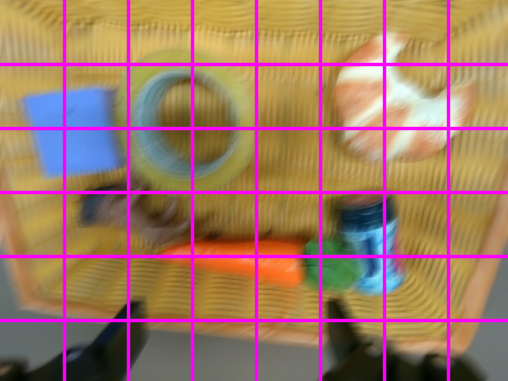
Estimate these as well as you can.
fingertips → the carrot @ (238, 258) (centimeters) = 12.2
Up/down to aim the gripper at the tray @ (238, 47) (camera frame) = up
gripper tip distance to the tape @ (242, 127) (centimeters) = 12.7
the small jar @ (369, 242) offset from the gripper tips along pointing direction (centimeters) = 8.4
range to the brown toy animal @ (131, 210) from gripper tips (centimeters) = 16.1
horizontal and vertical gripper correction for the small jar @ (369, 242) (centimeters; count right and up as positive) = 10.3, 0.9
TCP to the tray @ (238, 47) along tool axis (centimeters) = 11.5
